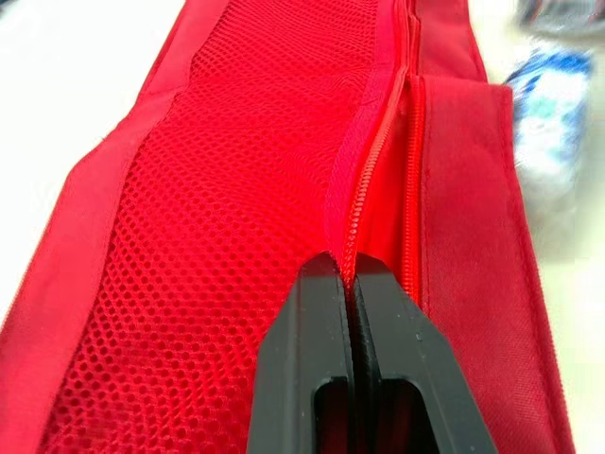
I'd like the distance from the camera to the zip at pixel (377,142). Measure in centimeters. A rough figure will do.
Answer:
About 12 cm
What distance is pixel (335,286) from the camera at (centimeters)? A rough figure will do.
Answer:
About 7 cm
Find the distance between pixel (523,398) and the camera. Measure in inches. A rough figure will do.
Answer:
About 4 in
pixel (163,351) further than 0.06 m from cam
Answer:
Yes
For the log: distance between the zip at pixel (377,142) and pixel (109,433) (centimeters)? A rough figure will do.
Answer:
About 12 cm
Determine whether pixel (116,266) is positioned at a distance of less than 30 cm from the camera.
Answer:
Yes
